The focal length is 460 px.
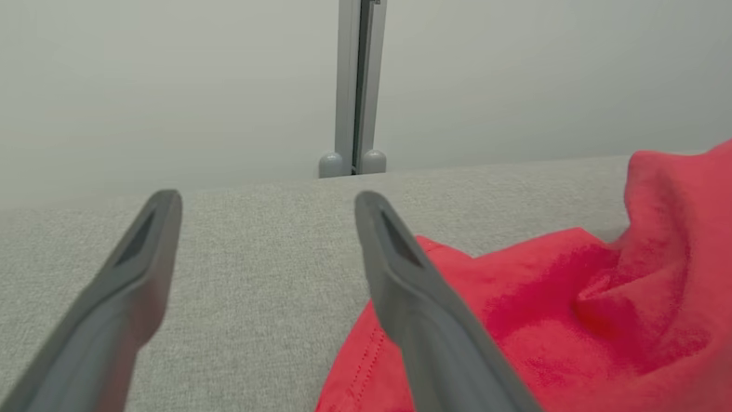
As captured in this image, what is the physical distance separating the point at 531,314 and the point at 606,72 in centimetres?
65.2

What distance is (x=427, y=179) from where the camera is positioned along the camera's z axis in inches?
17.04

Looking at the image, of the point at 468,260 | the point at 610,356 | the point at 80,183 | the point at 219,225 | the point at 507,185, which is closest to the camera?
the point at 610,356

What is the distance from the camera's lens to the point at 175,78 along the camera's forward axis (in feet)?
2.03

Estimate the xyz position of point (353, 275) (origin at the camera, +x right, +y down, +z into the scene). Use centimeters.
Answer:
(-0.9, 4.4, 30.5)

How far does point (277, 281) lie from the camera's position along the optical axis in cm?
29.6

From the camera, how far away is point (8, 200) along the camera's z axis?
2.154ft

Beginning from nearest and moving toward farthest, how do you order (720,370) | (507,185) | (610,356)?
(720,370)
(610,356)
(507,185)

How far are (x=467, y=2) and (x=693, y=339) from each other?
573 mm

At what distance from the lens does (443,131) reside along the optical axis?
0.77 m

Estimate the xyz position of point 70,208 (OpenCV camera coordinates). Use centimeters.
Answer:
(-26.5, 0.4, 37.4)

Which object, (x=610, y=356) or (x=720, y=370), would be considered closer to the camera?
(x=720, y=370)

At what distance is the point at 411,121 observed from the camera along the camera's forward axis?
29.46 inches

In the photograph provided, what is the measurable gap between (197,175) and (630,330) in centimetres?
62.6

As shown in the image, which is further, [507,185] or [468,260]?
[507,185]

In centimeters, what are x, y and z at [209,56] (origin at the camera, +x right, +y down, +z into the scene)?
(-22.2, -21.6, 61.4)

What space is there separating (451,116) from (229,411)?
0.63 m

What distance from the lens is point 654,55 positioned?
775 millimetres

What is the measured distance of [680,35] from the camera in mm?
767

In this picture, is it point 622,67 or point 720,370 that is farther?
point 622,67

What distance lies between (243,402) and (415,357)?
6.93 inches

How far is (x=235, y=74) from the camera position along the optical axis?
63.7cm

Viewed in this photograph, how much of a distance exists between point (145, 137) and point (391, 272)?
0.68 meters
